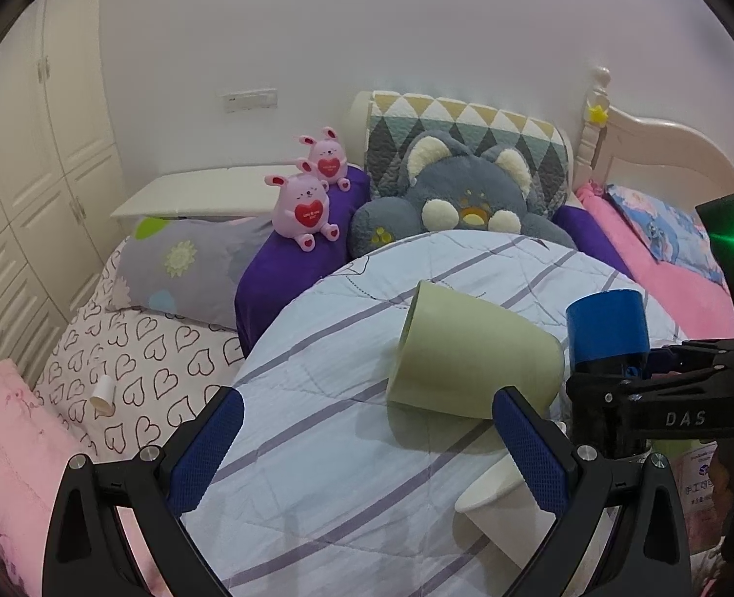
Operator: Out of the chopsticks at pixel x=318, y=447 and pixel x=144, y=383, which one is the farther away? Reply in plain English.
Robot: The camera can't see the chopsticks from here.
Operator: Point to the pale green cup, then give the depth in meters.
Robot: x=475, y=357, 0.150 m
Operator: Tell me if the white cup at pixel x=509, y=508 is farther away than pixel x=273, y=346. Yes or no?
Robot: no
Operator: Where in the image do you see a striped quilt, and how far from the camera (in meters)?
Robot: x=324, y=445, 0.170 m
